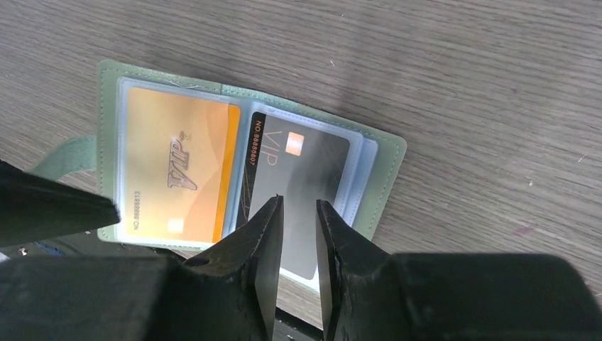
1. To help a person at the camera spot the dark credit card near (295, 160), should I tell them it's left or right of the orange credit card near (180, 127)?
right
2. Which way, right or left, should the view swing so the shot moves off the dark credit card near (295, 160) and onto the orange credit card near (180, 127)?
left
